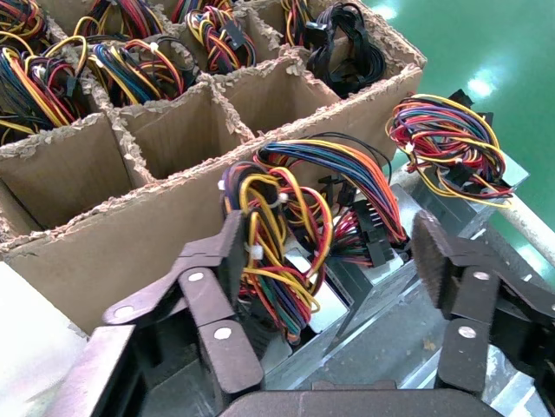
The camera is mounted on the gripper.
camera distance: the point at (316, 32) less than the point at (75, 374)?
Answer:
No
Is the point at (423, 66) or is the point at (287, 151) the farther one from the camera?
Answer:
point at (423, 66)
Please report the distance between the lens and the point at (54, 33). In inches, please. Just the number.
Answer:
13.8
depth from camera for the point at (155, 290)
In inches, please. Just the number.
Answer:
4.2
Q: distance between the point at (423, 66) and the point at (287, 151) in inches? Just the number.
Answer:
8.6
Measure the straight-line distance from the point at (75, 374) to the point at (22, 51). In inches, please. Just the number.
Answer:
13.7
